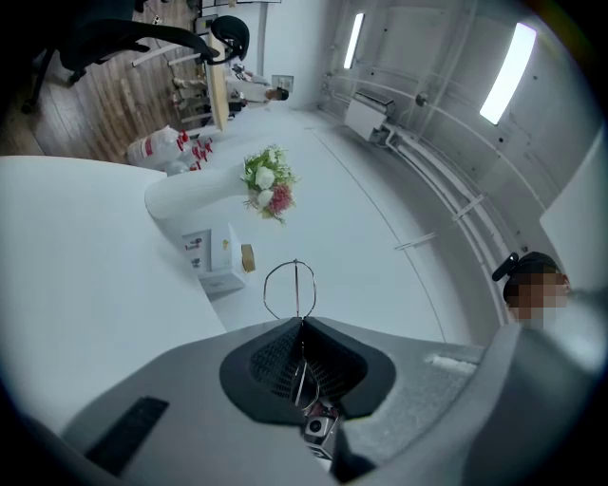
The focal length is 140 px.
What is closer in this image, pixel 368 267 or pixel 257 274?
pixel 257 274

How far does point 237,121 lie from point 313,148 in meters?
2.181

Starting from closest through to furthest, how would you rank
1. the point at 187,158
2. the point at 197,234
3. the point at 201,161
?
the point at 197,234 → the point at 187,158 → the point at 201,161

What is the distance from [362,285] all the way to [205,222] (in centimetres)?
136.7

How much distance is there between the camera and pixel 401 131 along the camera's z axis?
4.886 feet

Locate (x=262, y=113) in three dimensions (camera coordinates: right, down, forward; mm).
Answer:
(-1084, -3420, 2899)

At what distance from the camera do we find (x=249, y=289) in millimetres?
883

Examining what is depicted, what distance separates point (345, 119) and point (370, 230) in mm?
2743

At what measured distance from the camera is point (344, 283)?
99.1cm

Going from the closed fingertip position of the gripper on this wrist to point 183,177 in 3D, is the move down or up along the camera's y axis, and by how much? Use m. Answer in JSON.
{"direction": "up", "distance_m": 0.201}

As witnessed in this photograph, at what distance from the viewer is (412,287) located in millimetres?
1036

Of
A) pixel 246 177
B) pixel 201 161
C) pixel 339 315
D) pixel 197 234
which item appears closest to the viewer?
pixel 246 177

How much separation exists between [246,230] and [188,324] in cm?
88.4

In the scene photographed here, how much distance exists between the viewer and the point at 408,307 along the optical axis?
94.9cm

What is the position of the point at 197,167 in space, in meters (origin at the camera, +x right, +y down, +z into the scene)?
(-1.004, -0.720, 1.068)

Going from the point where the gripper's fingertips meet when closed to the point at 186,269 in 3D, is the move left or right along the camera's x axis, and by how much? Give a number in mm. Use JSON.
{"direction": "left", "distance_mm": 368}

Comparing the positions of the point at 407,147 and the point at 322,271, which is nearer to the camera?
the point at 322,271

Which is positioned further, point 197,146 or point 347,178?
point 347,178

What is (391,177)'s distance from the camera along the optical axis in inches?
74.31

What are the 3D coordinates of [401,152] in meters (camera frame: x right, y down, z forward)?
(1.310, -1.243, 1.526)

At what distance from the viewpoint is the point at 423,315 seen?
3.025 ft

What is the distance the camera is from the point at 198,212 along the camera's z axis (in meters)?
1.123

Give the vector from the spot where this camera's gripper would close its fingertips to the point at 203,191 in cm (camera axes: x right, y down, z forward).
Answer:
(-22.5, -16.8, 15.4)

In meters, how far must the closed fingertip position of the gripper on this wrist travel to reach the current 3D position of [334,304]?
0.898

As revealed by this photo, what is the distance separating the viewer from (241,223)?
3.687 ft

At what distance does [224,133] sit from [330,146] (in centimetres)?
195.6

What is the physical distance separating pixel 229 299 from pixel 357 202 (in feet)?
4.762
